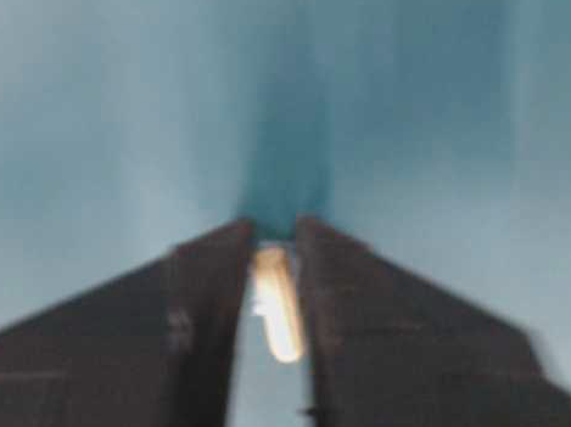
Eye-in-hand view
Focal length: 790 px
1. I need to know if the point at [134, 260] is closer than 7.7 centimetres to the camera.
Nope
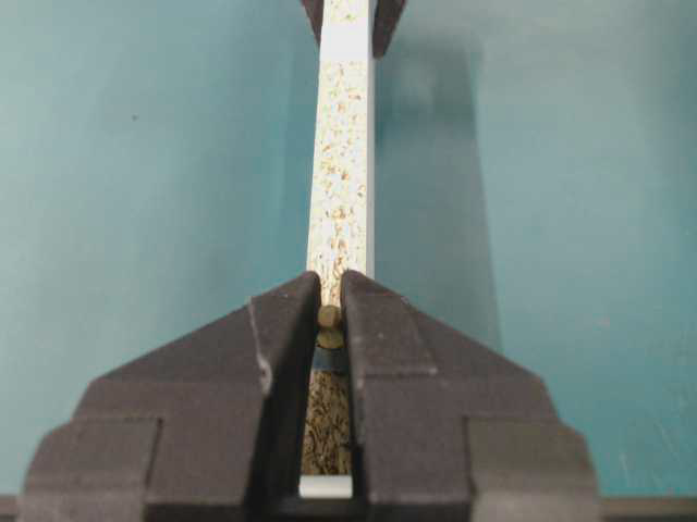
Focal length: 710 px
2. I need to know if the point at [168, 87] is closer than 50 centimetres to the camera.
Yep
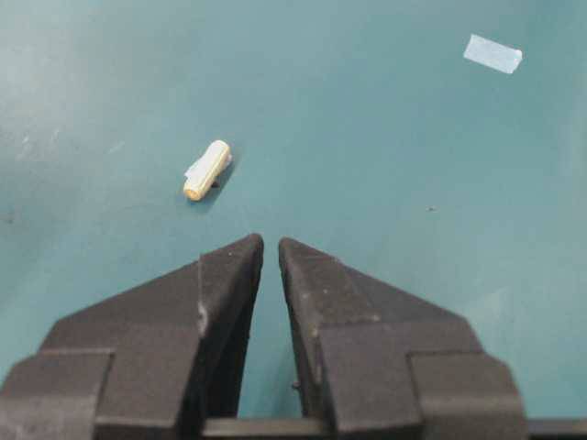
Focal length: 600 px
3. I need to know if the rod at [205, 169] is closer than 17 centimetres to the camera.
Nope
